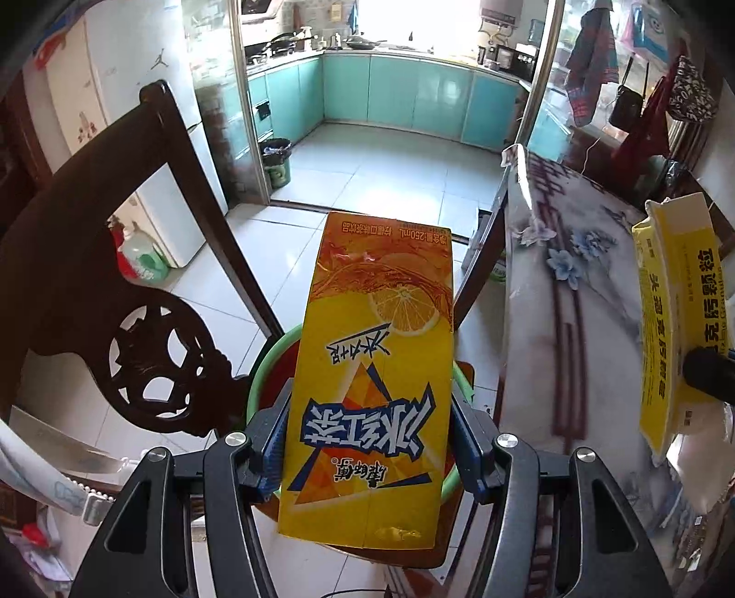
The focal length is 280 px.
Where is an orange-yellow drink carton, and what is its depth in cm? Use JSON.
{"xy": [368, 418], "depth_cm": 9.3}
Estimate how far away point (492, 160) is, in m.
1.99
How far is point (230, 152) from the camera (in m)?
1.27
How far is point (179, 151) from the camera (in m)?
0.23
